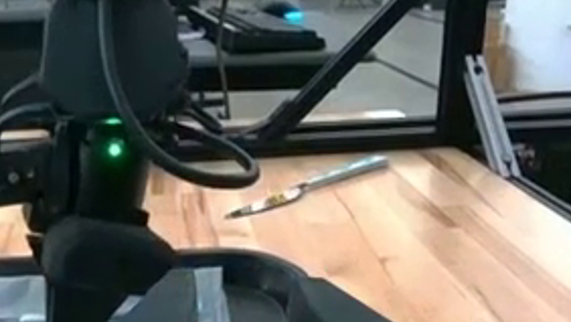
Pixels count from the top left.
How far off is the spot at (339, 177) from whoever took this picture? Roughly is fine. Spell it out.
twenty-seven inches
Checking: how far is the spot at (148, 92) from my camera right now? Roughly is fine. Spell it out.
eleven inches
How far apart, point to point, are the spot at (339, 177) and the spot at (148, 92)? Roughly is fine. Spell it out.
seventeen inches
Is distance camera to the spot at (59, 63) smaller than 7.2 inches?
no
